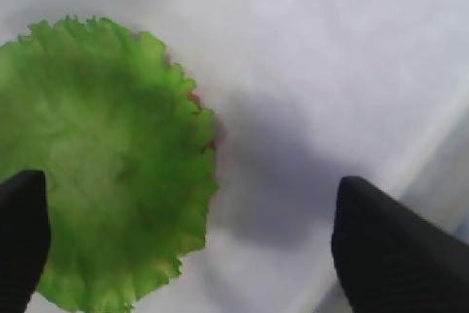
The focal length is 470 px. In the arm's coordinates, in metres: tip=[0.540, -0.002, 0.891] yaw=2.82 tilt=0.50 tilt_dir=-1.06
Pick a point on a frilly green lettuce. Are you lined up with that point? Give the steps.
Frilly green lettuce: pixel (77, 101)
Going straight down, the gripper lands at: (256, 159)
Offset right in the image ~ -0.064 m
Offset up in the image ~ 0.021 m
Image right, in the arm's axes = (cos(yaw), sin(yaw)) = (cos(2.82), sin(2.82)) = (-0.949, 0.316)
Image up, in the arm's axes = (-sin(yaw), cos(yaw)) = (-0.316, -0.949)
Move = offset right * image right + offset up * image up = -0.064 * (-0.949, 0.316) + 0.021 * (-0.316, -0.949) = (0.054, -0.040) m
Goal = tip + move = (0.540, -0.002) + (0.054, -0.040) = (0.594, -0.042) m
Length of the move = sqrt(0.054**2 + (-0.040)**2) = 0.067 m
Lined up (within 0.02 m)? 0.067 >= 0.02, so no
